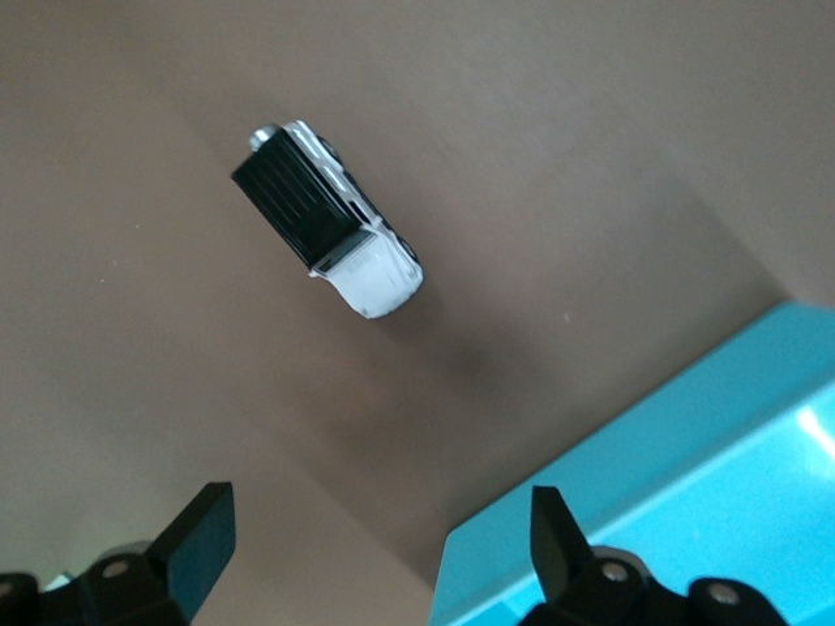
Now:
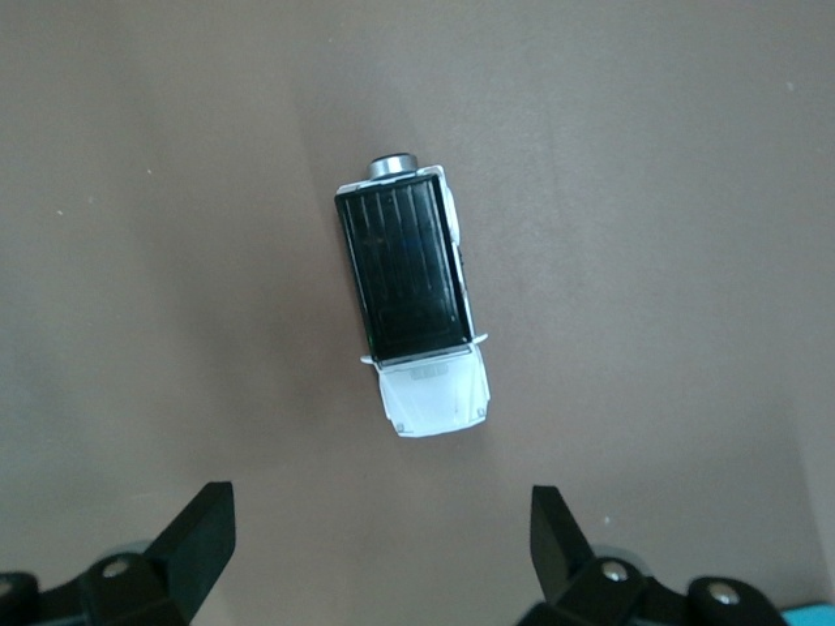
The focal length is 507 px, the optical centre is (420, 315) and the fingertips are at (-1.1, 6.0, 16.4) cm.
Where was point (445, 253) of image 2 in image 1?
[314, 175]
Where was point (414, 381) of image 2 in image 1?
[353, 274]
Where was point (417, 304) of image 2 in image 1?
[313, 217]
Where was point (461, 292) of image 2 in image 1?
[339, 196]
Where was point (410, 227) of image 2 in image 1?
[284, 170]
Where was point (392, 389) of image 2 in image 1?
[345, 286]
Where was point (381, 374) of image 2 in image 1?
[330, 280]
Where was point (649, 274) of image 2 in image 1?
[494, 114]
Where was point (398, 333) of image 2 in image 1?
[314, 244]
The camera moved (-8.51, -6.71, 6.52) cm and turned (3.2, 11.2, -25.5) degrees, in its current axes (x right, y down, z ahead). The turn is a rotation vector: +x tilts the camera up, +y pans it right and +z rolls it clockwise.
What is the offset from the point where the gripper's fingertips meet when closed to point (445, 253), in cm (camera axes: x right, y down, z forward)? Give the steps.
Same point in image 1: (314, 175)
Lens distortion: small
Corrected for the turn = (314, 175) rotated by (-3.2, -11.2, 25.5) degrees = (280, 143)
Shift in x = 280 - 445 = -165 px
Pixels from centre = 280 - 420 = -140 px
Depth = (focal length * move right - pixels from centre * move ahead) / shift = (507 * (-8.51) - (-140) * 6.52) / (-165) = (-4314.57 - (-912.8)) / (-165) = -3401.77 / (-165) = 20.6 cm
Right of the camera = (x - centre x) * depth / focal length = (445 - 420) * 20.6 / 507 = 1.0 cm
Down from the camera = (y - centre y) * depth / focal length = (253 - 315) * 20.6 / 507 = -2.5 cm
Offset = (right, down, depth) - fingertips = (1.0, -2.5, 20.6) - (-1.1, 6.0, 16.4) = (2.1, -8.5, 4.2) cm
Between the fingers? no
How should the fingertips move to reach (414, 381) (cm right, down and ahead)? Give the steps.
Same point in image 1: (353, 274)
Lens distortion: small
Corrected for the turn = (353, 274) rotated by (-3.2, -11.2, 25.5) degrees = (271, 252)
Shift in x = 271 - 414 = -143 px
Pixels from centre = 271 - 420 = -149 px
Depth = (focal length * move right - pixels from centre * move ahead) / shift = (507 * (-8.51) - (-149) * 6.52) / (-143) = (-4314.57 - (-971.48)) / (-143) = -3343.09 / (-143) = 23.4 cm
Right of the camera = (x - centre x) * depth / focal length = (414 - 420) * 23.4 / 507 = -0.3 cm
Down from the camera = (y - centre y) * depth / focal length = (381 - 315) * 23.4 / 507 = 3.0 cm
Offset = (right, down, depth) - fingertips = (-0.3, 3.0, 23.4) - (-1.1, 6.0, 16.4) = (0.8, -3.0, 7.0) cm
Between the fingers? no
